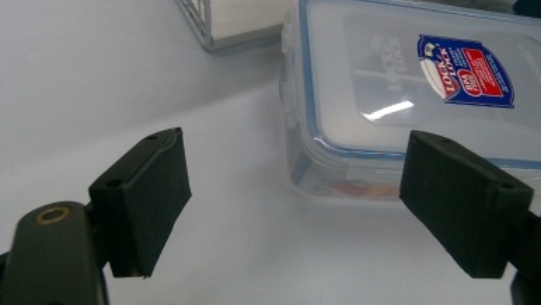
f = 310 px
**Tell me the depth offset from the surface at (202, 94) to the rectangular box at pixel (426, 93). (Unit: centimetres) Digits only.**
-6.2

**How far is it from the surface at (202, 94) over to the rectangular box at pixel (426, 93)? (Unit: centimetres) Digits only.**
14.6

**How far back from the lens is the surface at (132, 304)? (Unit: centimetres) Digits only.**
15.2

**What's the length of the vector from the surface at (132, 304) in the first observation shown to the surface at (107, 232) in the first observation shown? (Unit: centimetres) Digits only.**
10.1

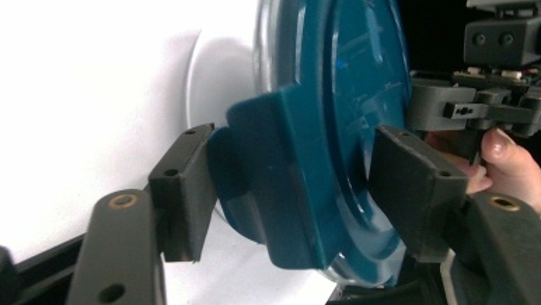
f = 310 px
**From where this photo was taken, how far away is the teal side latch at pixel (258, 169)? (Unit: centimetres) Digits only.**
8.7

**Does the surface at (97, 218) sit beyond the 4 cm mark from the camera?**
yes

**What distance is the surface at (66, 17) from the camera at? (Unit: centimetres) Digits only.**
10.7

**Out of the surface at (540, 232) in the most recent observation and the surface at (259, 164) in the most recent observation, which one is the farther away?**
surface at (259, 164) in the most recent observation

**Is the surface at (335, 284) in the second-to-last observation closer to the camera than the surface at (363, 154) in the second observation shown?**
no

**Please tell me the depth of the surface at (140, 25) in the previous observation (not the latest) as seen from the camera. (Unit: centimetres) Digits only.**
24.6

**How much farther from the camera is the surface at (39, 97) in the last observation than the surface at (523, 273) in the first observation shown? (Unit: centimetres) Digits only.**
2.8

